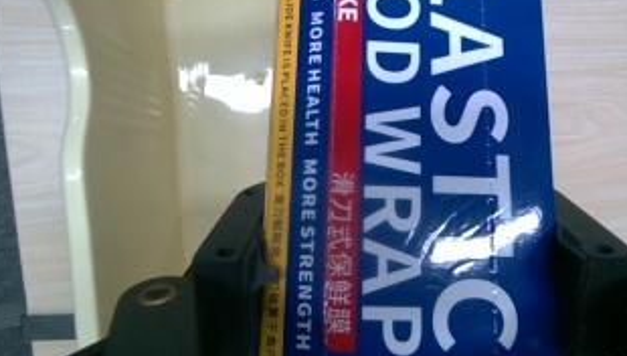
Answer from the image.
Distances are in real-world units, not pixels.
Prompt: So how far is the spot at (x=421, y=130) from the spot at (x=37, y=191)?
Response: 0.366m

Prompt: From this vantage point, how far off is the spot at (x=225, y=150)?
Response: 0.364m

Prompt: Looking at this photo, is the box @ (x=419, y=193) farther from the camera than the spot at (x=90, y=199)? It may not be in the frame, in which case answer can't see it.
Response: no

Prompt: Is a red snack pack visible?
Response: no

